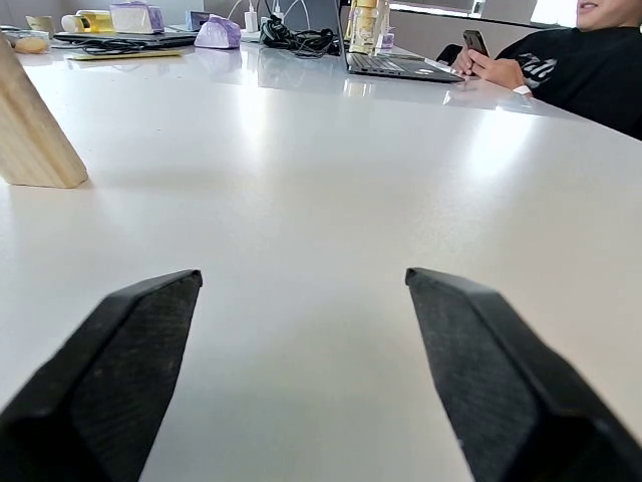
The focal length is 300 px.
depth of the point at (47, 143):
7.4 inches
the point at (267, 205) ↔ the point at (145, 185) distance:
3.4 inches
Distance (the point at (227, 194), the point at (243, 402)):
5.8 inches
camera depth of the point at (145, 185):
8.4 inches
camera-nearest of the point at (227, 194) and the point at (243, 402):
the point at (243, 402)
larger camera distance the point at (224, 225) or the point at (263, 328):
the point at (224, 225)
